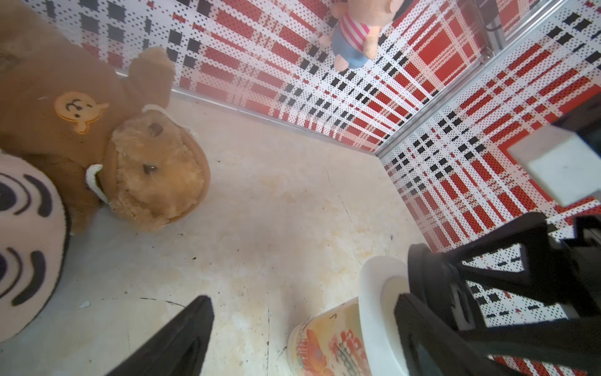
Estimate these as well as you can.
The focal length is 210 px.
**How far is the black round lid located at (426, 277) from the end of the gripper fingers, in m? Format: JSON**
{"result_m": 0.104}

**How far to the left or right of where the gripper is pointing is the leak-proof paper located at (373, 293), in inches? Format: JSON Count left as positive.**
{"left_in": -2.3}

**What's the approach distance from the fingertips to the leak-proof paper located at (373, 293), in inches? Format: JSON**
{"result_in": 2.3}

